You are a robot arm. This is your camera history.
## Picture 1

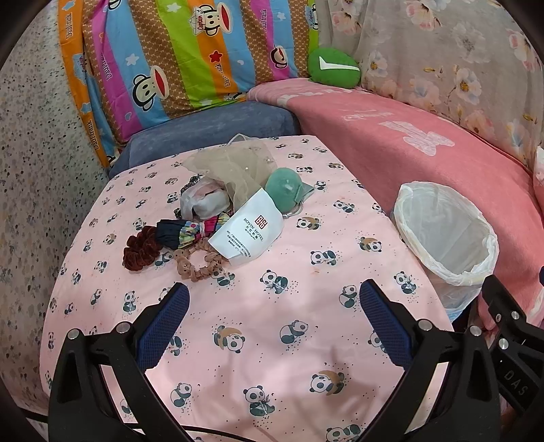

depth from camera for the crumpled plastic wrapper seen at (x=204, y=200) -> 0.298 m.
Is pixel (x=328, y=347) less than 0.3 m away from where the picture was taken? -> Yes.
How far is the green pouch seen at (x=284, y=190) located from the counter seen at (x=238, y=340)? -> 0.222 m.
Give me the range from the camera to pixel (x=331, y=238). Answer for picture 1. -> 0.299 m.
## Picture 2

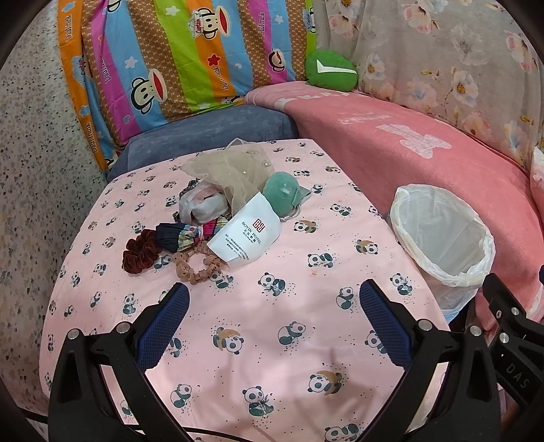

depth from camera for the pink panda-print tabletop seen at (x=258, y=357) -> 0.190 m.
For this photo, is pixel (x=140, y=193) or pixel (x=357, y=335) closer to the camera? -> Pixel (x=357, y=335).
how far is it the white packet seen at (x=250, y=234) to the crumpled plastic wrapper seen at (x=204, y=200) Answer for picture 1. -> 0.089 m.
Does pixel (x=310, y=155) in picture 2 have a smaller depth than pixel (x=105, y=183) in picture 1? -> Yes.
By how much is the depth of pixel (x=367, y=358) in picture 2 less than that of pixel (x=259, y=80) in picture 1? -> 0.839 m.
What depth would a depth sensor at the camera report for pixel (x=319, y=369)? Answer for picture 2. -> 0.176 m.
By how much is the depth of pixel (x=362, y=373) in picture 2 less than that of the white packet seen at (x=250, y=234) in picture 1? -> 0.111 m.
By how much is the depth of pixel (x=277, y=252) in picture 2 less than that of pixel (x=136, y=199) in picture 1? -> 0.117 m.
